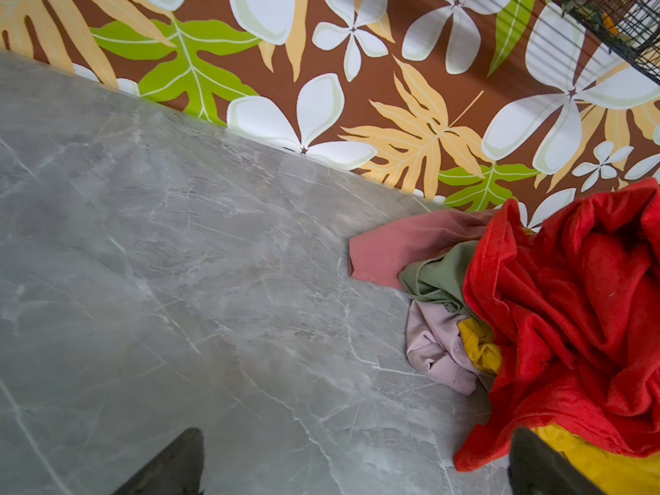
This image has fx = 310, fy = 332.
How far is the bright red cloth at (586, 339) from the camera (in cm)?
23.8
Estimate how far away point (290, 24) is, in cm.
37.3
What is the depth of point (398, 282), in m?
0.374
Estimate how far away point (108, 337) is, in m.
0.219
